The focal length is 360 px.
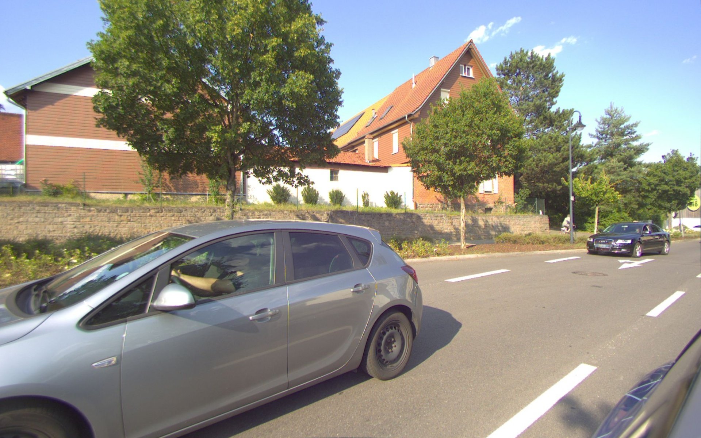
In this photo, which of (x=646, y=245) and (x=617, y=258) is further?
(x=646, y=245)

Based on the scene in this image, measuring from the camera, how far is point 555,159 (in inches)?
1092

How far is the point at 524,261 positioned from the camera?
12289 mm

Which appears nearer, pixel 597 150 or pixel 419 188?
pixel 419 188

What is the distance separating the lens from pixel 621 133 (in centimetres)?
3352

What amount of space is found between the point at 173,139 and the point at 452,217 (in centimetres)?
1823

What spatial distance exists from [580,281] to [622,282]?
3.02ft

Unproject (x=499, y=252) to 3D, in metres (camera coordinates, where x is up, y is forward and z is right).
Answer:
(-1.44, 14.38, 6.09)

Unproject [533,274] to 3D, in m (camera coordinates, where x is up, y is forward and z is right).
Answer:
(-1.53, 9.67, 5.02)

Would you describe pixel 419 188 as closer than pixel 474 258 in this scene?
No

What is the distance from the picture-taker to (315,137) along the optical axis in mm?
11963

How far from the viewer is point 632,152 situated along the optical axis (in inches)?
1225

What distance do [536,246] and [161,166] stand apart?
51.4 feet

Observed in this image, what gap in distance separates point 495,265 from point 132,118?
36.0ft

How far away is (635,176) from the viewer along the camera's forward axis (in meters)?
32.5

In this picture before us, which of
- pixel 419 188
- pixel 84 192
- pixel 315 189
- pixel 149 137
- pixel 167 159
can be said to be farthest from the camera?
pixel 419 188

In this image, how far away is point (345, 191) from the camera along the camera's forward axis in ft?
79.9

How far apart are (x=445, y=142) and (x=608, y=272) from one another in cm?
706

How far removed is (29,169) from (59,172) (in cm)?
118

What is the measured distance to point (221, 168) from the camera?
35.1 feet

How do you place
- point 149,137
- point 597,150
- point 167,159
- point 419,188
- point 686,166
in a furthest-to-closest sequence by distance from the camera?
point 597,150
point 686,166
point 419,188
point 167,159
point 149,137

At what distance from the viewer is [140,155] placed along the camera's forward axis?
33.3 ft

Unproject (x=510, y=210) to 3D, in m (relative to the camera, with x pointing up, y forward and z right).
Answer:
(0.39, 29.72, 13.55)
